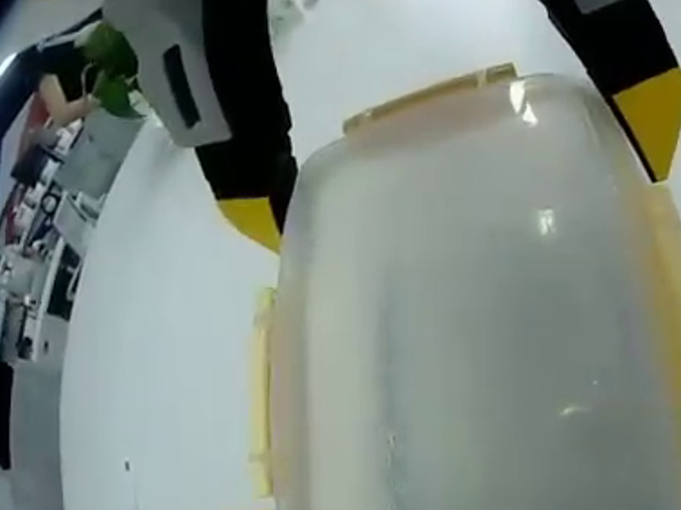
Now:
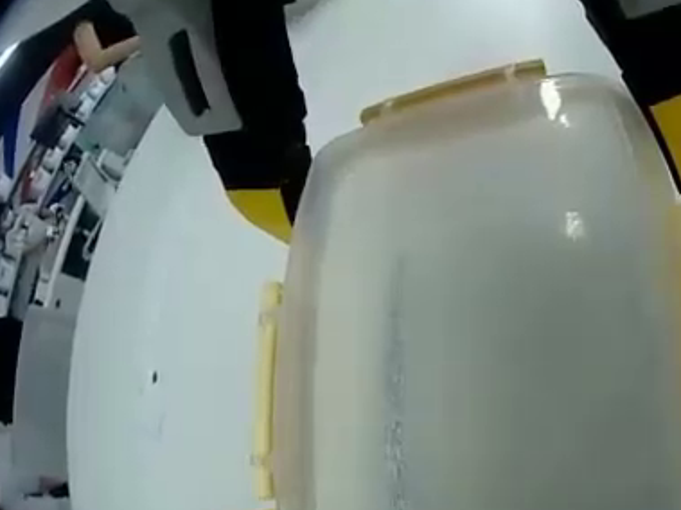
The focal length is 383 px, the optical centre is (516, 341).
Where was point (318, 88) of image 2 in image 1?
hidden
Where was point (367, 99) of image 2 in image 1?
hidden
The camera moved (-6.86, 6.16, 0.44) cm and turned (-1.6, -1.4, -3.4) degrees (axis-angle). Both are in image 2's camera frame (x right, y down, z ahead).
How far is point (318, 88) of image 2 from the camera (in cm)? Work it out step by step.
Same point in image 1: hidden, so can't triangulate
Depth ~ 24.8 cm
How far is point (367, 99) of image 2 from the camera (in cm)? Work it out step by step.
Same point in image 1: hidden, so can't triangulate
Depth ~ 22.1 cm
